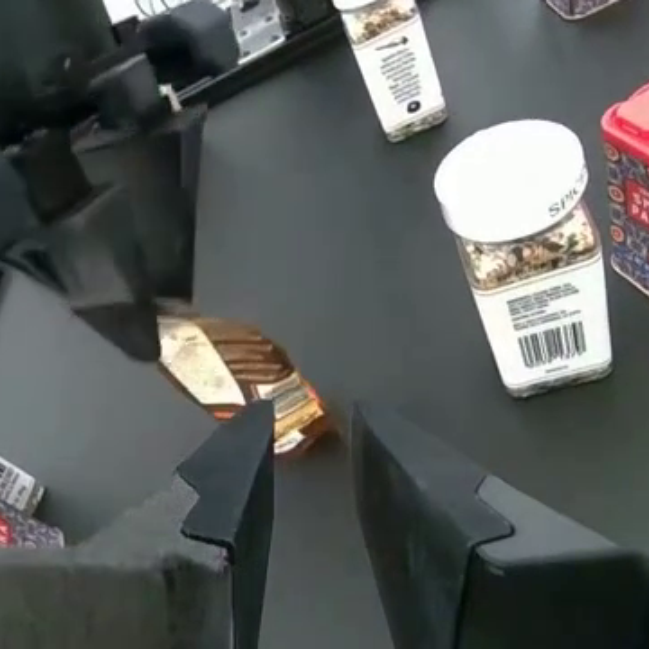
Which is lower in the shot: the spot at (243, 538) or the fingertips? the spot at (243, 538)
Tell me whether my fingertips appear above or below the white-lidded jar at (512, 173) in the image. below
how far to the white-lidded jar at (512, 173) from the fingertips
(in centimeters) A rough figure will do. 12 cm
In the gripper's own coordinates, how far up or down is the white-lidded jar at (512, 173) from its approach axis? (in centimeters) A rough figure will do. up: 4 cm
